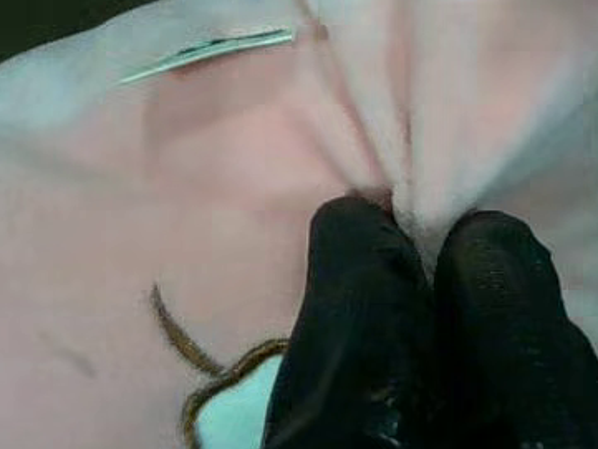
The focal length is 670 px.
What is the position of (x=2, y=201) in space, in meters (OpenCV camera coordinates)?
(-0.047, -0.004, 0.114)

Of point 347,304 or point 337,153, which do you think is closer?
point 347,304

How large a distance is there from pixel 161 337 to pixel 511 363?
66 mm

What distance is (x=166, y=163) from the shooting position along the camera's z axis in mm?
111

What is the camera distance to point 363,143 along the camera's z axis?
10.0 cm

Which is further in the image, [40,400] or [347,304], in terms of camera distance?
[40,400]

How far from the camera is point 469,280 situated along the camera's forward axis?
0.075 metres

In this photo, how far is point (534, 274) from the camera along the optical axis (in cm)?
7.4

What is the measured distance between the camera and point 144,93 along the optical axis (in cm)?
11.2

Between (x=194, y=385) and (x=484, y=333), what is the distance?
6.0 cm

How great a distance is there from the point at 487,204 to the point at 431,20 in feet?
0.091

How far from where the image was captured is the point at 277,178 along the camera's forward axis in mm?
107

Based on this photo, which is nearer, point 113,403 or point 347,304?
point 347,304

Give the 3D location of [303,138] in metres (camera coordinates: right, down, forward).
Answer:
(0.001, -0.013, 0.105)

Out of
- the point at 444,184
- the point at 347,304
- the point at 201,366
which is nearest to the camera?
the point at 347,304

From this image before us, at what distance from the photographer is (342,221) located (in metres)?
0.086

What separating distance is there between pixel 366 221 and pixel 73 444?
6.8 centimetres

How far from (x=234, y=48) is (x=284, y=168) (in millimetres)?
22

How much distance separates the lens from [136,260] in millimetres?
113

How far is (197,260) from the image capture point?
11.1 cm

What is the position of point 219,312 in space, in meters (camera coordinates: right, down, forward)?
(-0.012, 0.014, 0.111)

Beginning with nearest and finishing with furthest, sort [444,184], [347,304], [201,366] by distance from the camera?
1. [347,304]
2. [444,184]
3. [201,366]

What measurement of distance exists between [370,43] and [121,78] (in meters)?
0.042
